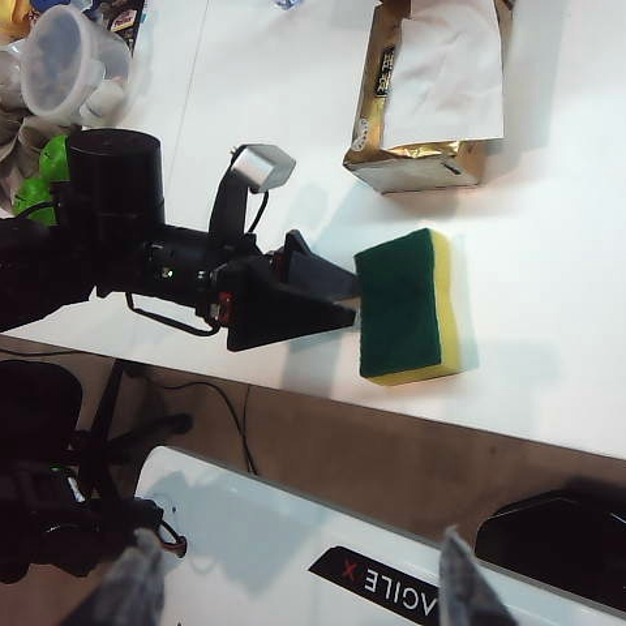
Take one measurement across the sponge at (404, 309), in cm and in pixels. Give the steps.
Physical size ≈ 10.7 cm
Endpoints: (398, 239), (411, 382)
Apparent size = √((411 - 398)² + (382 - 239)²) = 144 px
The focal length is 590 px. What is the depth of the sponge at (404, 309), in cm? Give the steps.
Depth = focal length · physical size / apparent size = 590 · 10.7 / 144 = 43.8 cm
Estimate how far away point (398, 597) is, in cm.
41.6
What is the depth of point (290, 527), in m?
0.499
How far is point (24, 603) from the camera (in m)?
2.140
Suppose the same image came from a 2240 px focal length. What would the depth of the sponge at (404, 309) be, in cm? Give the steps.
Depth = focal length · physical size / apparent size = 2240 · 10.7 / 144 = 166.4 cm
